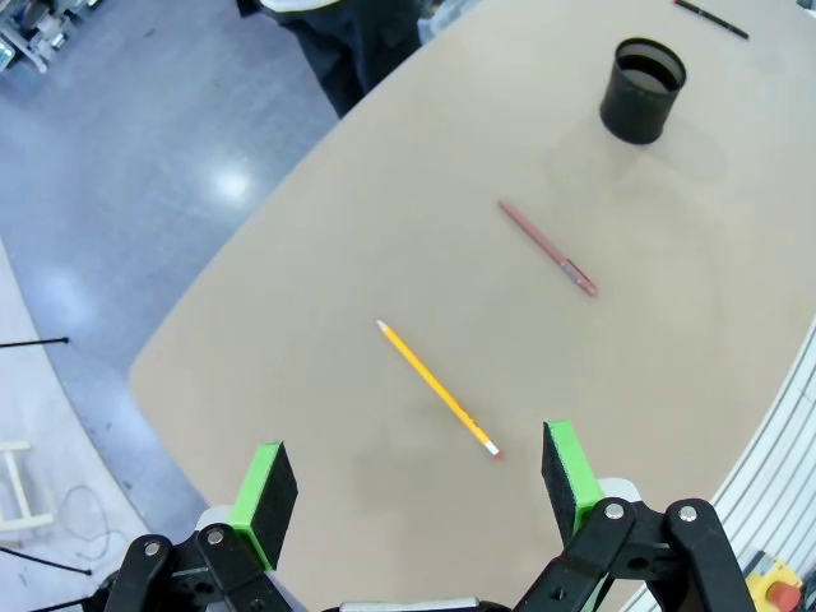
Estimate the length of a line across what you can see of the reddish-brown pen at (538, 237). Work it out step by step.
Physical size ~ 14.2 cm
Endpoints: (501, 200), (596, 295)
Apparent size = sqrt((596 - 501)**2 + (295 - 200)**2) = 134 px
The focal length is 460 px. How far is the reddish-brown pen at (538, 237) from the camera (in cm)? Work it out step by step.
Distance from the camera = focal length * physical size / apparent size = 460 * 14.2 / 134 = 48.7 cm
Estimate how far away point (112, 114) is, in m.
1.98
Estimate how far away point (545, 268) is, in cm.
46.0
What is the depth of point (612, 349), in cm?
43.1
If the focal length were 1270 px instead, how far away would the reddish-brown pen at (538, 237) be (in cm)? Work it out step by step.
Distance from the camera = focal length * physical size / apparent size = 1270 * 14.2 / 134 = 134.6 cm
